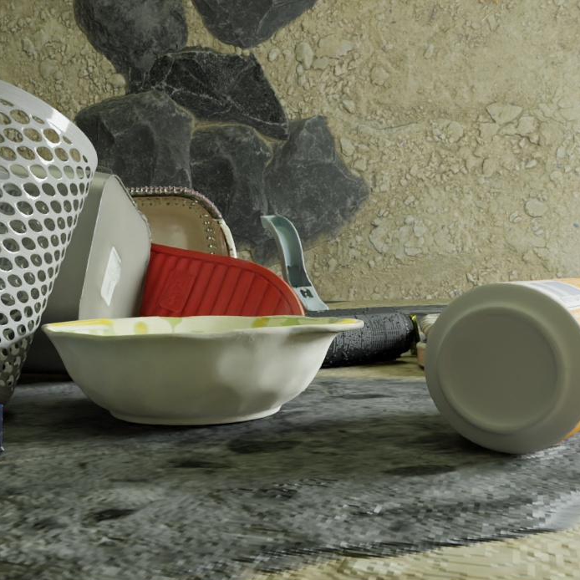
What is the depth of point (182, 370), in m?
0.466
